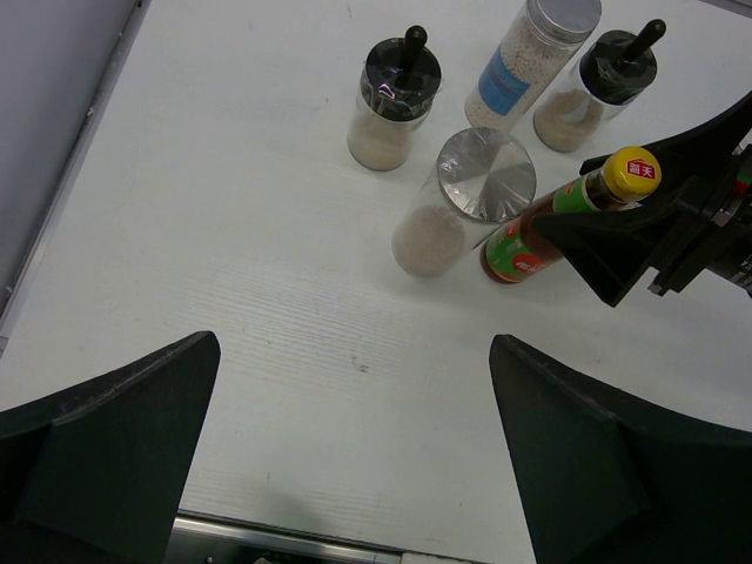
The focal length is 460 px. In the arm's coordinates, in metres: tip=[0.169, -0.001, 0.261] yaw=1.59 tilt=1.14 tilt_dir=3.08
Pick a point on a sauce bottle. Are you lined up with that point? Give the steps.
Sauce bottle: pixel (515, 253)
Where the gripper would land if lowered straight down: (312, 381)
Gap right in the image: about 0.161 m
Gap up in the image: about 0.104 m
Image right, in the arm's axes = (cos(yaw), sin(yaw)) = (cos(1.59), sin(1.59)) = (-0.019, 1.000)
Image up, in the arm's axes = (-sin(yaw), cos(yaw)) = (-1.000, -0.019)
Move = gap right * image right + gap up * image up = 0.161 * (-0.019, 1.000) + 0.104 * (-1.000, -0.019) = (-0.107, 0.159) m
New position = tip + move = (0.169, -0.001) + (-0.107, 0.159) = (0.062, 0.158) m
Distance to move = sqrt((-0.107)^2 + 0.159^2) = 0.192 m
Lined up (within 0.02 m)? 0.192 >= 0.02, so no
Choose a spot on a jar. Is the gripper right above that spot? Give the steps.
Jar: pixel (549, 29)
Where the gripper would land if lowered straight down: (312, 381)
Gap right in the image: about 0.165 m
Gap up in the image: about 0.260 m
Image right, in the arm's axes = (cos(yaw), sin(yaw)) = (cos(1.59), sin(1.59)) = (-0.019, 1.000)
Image up, in the arm's axes = (-sin(yaw), cos(yaw)) = (-1.000, -0.019)
Move = gap right * image right + gap up * image up = 0.165 * (-0.019, 1.000) + 0.260 * (-1.000, -0.019) = (-0.263, 0.160) m
New position = tip + move = (0.169, -0.001) + (-0.263, 0.160) = (-0.094, 0.159) m
Distance to move = sqrt((-0.263)^2 + 0.160^2) = 0.308 m
Lined up (within 0.02 m)? 0.308 >= 0.02, so no
